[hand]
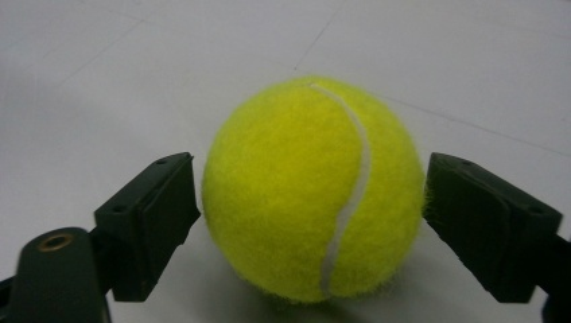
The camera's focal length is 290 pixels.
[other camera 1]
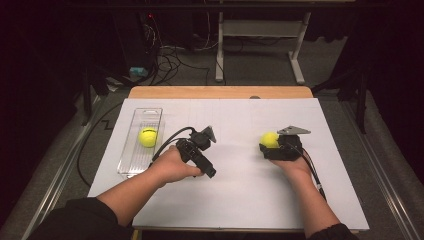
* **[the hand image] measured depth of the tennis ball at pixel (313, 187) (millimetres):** 63
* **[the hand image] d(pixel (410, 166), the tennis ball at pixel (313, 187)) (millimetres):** 28
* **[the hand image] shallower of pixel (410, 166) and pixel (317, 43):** pixel (410, 166)
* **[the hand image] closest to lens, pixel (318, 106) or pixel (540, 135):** pixel (318, 106)
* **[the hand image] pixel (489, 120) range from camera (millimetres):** 154
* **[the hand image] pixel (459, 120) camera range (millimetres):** 154
